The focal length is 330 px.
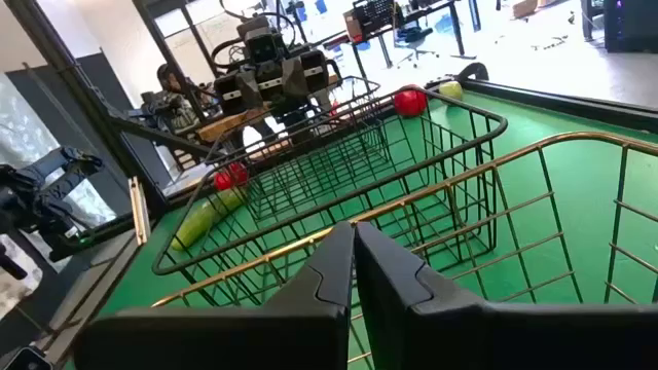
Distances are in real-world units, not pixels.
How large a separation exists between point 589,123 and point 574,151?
0.09 meters

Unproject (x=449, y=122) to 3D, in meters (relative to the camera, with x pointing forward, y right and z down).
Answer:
(0.623, 0.226, -0.119)

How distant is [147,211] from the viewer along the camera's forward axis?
0.85 meters

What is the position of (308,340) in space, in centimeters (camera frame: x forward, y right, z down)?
(3.5, -0.2, 1.6)

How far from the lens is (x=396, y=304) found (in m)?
0.06

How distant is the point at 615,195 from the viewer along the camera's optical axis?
0.30 meters

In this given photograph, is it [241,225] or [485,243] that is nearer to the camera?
[485,243]

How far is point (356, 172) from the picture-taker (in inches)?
23.06

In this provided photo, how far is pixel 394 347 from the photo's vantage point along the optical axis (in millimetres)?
67

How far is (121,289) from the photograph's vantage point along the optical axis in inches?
21.61

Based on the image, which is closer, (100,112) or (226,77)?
(226,77)

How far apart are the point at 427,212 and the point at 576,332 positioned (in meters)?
0.38

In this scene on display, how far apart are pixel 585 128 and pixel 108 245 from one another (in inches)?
40.62

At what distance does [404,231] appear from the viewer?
0.36m

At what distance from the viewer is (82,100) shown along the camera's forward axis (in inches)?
29.12

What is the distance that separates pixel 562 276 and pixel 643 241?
0.246ft
